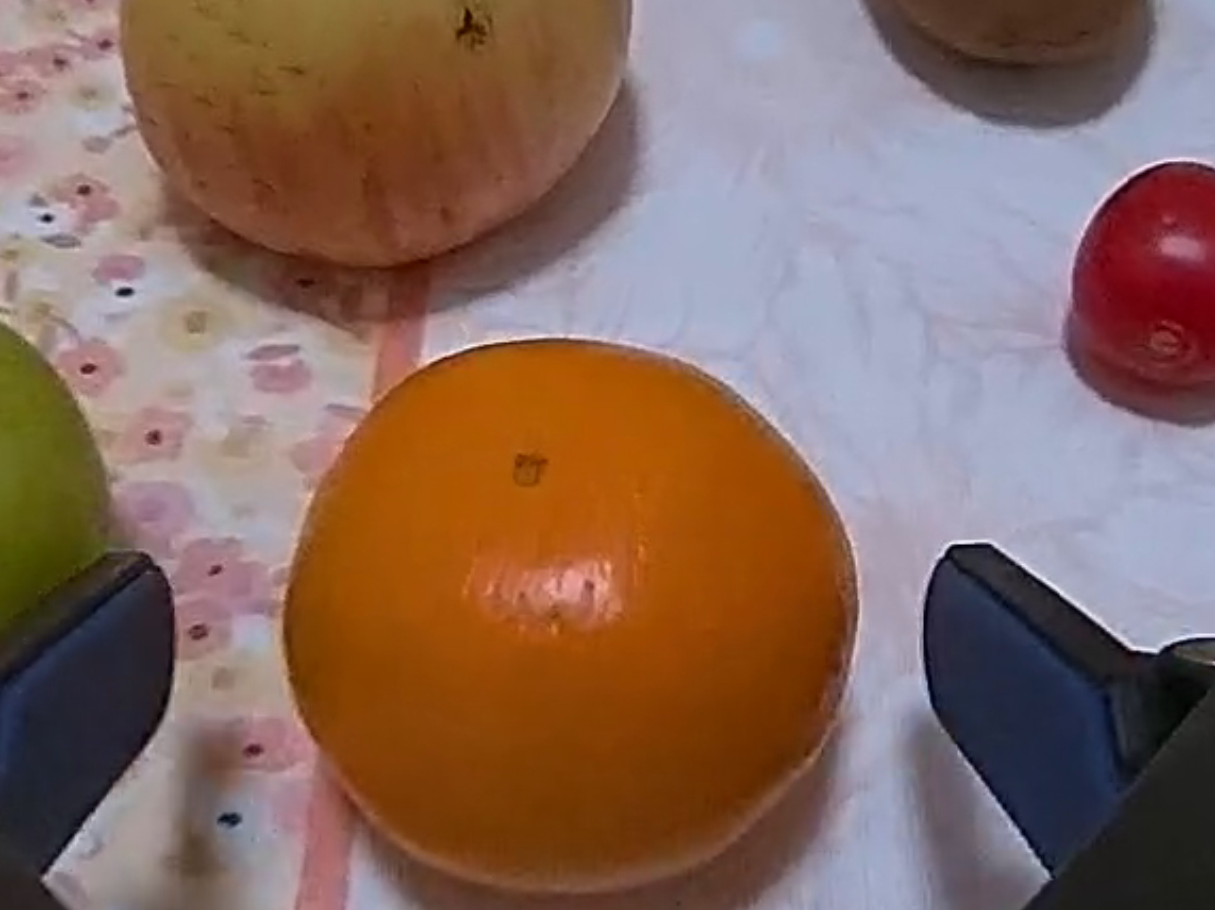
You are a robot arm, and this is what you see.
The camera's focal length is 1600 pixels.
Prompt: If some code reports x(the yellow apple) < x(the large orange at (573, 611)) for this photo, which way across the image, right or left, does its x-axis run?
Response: Right

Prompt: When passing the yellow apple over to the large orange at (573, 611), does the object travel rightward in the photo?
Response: Yes

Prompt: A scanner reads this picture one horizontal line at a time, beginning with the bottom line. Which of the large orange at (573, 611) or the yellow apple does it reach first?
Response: The large orange

